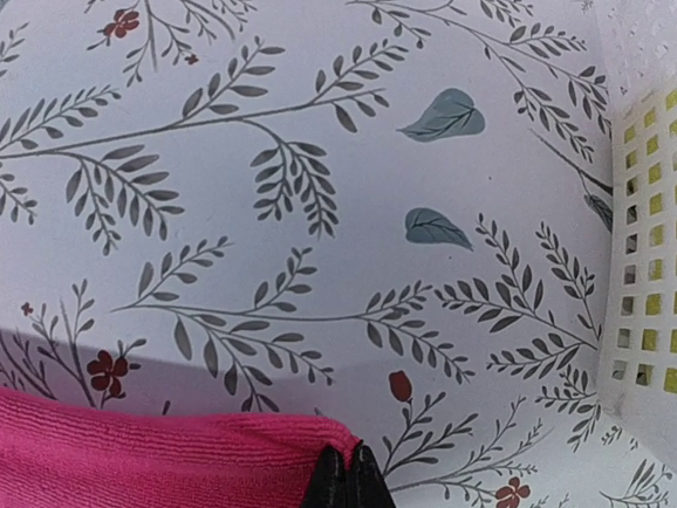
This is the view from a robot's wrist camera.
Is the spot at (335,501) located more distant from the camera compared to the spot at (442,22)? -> no
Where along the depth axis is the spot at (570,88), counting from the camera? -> 13.9 cm
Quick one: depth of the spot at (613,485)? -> 12.4 cm
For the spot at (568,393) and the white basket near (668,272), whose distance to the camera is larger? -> the spot at (568,393)
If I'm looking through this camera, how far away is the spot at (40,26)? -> 10.2 cm
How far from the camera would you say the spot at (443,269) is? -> 11.8 cm
